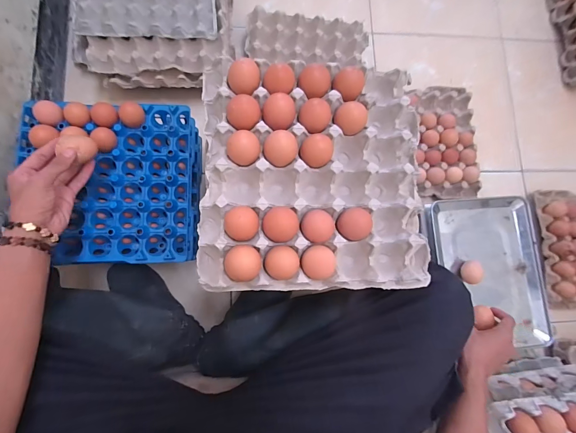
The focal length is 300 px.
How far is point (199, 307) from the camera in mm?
706

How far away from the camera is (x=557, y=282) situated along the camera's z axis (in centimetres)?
76.3

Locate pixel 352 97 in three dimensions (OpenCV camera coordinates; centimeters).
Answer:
(8.7, -16.2, 40.2)

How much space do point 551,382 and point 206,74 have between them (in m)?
0.84

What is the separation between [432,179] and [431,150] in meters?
0.08

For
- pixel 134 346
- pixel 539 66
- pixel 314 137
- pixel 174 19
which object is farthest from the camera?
pixel 539 66

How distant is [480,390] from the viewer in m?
0.47

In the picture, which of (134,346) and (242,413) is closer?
(242,413)

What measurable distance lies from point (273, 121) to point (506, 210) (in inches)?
24.13

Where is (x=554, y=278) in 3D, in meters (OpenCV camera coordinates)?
(0.659, 0.152, 0.764)

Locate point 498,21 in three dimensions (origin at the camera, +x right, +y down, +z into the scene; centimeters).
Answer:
(64.6, -60.3, 91.7)

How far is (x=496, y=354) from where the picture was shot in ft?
1.64

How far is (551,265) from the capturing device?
0.77 meters

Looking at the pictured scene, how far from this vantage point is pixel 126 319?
489mm

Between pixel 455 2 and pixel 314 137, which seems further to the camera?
pixel 455 2

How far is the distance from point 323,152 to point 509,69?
0.83 metres

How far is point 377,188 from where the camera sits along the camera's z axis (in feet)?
1.40

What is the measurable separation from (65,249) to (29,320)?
201 millimetres

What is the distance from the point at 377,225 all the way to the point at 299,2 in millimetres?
738

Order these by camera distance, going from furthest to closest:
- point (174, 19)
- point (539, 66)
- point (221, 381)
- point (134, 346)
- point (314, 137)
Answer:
point (539, 66) → point (174, 19) → point (221, 381) → point (134, 346) → point (314, 137)

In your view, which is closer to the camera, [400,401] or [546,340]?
[400,401]

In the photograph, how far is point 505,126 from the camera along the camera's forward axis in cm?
85.6

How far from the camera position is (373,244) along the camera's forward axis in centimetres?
37.6
